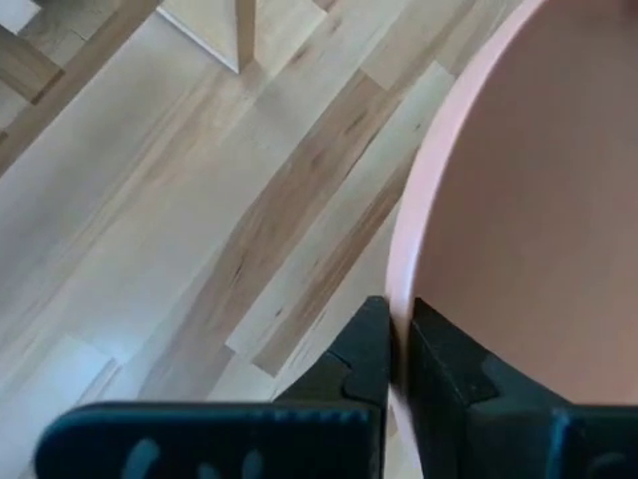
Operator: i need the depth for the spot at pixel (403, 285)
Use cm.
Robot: Its depth is about 9.1 centimetres.
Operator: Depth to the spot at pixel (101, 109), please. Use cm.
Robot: It's roughly 31.1 centimetres from the lens.
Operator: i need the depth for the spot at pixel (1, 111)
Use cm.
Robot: It's 14.6 centimetres away.
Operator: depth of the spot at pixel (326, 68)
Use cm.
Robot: I'd estimate 33.6 centimetres.
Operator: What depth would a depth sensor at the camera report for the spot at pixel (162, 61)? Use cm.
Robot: 31.9 centimetres or so.
